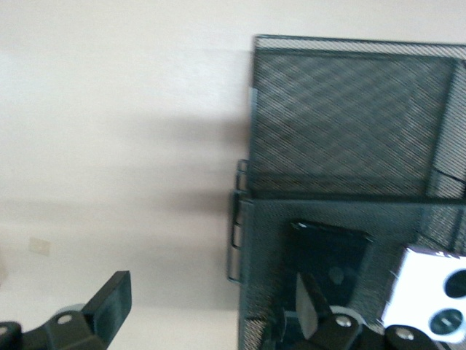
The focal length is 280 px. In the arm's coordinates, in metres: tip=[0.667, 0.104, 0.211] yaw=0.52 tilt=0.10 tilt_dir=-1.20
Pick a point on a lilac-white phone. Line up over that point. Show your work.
Lilac-white phone: pixel (429, 305)
Where the gripper would land: (227, 185)
Gap right in the image ≈ 0.186 m
Gap up in the image ≈ -0.076 m
Image right, in the arm's axes = (cos(yaw), sin(yaw)) = (cos(0.52), sin(0.52)) = (0.868, 0.497)
Image up, in the arm's axes = (-sin(yaw), cos(yaw)) = (-0.497, 0.868)
Move = gap right × image right + gap up × image up = 0.186 × (0.868, 0.497) + (-0.076) × (-0.497, 0.868) = (0.199, 0.026) m
New position = tip + move = (0.667, 0.104) + (0.199, 0.026) = (0.866, 0.130) m
Length of the move = √(0.199² + 0.026²) = 0.201 m
Lined up before the move (within 0.02 m)? 0.201 ≥ 0.02, so no
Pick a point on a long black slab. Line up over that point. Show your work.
Long black slab: pixel (328, 258)
Where the gripper would land: (227, 185)
Gap right in the image ≈ 0.093 m
Gap up in the image ≈ -0.033 m
Image right, in the arm's axes = (cos(yaw), sin(yaw)) = (cos(0.52), sin(0.52)) = (0.868, 0.497)
Image up, in the arm's axes = (-sin(yaw), cos(yaw)) = (-0.497, 0.868)
Move = gap right × image right + gap up × image up = 0.093 × (0.868, 0.497) + (-0.033) × (-0.497, 0.868) = (0.097, 0.018) m
New position = tip + move = (0.667, 0.104) + (0.097, 0.018) = (0.764, 0.122) m
Length of the move = √(0.097² + 0.018²) = 0.099 m
Lined up before the move (within 0.02 m)? 0.099 ≥ 0.02, so no
